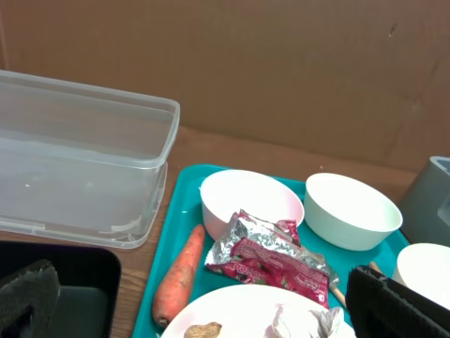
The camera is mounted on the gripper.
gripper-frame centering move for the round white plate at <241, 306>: Right: 3.3 centimetres, down: 14.8 centimetres.
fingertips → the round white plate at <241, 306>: 18.8 centimetres.
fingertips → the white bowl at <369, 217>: 38.3 centimetres.
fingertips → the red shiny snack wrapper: 18.6 centimetres.
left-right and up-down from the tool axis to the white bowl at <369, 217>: Right: 22.3 centimetres, down: 16.3 centimetres.
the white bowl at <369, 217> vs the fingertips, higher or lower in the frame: Higher.
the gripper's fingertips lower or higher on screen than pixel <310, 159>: Lower.
